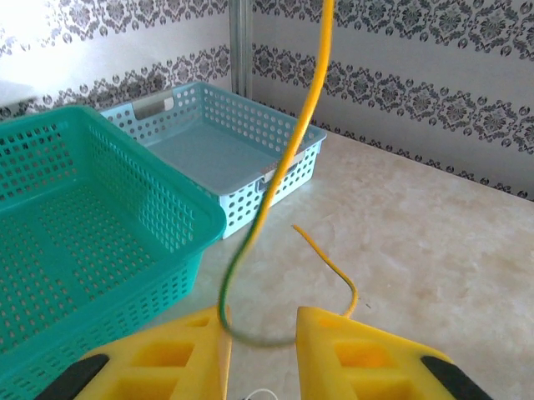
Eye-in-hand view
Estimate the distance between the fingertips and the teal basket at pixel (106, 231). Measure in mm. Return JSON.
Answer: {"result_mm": 376}
